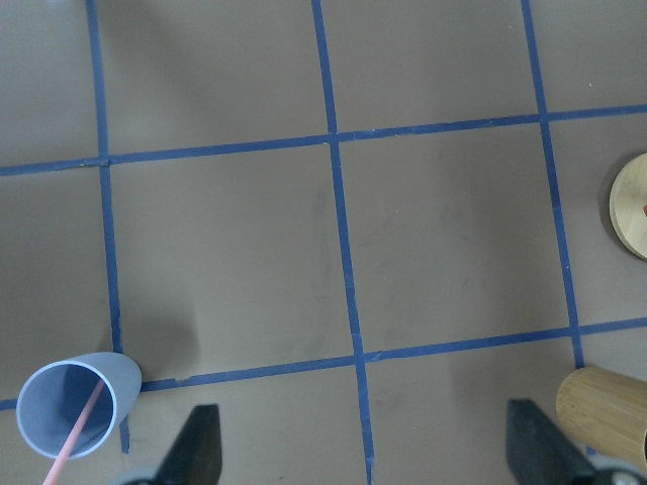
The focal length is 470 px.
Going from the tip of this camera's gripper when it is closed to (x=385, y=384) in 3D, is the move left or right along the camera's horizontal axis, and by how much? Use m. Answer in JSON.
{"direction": "right", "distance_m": 0.051}

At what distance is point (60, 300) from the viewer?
48.3 cm

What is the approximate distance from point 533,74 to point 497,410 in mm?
369

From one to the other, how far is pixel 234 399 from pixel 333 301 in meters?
0.143

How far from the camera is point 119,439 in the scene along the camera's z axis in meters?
0.479

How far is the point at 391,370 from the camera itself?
494 mm

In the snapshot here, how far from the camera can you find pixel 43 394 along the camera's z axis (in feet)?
1.338

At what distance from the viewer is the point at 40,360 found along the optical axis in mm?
479

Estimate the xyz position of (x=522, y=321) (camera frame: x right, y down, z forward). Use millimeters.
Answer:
(210, 85, 503)

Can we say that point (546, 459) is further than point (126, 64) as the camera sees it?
No

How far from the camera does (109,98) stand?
49.7 cm

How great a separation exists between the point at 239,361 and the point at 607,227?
42.2 centimetres

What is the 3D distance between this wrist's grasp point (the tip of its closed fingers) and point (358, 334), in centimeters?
33.7

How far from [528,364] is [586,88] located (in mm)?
312

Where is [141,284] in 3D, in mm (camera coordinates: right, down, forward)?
(-191, 43, 487)

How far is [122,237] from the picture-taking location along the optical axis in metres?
0.489

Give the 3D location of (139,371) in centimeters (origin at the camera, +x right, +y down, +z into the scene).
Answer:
(-19.0, 13.1, 47.8)

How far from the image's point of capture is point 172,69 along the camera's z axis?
1.647 feet

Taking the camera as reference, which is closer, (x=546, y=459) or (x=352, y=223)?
(x=546, y=459)

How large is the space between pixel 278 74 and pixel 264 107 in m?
0.040

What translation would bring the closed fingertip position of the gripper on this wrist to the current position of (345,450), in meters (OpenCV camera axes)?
(0.008, 0.157, 0.326)

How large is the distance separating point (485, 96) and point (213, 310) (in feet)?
1.227

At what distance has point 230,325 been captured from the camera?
1.603 ft

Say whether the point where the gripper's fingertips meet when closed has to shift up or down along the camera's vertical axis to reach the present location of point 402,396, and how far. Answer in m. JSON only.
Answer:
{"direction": "down", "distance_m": 0.104}
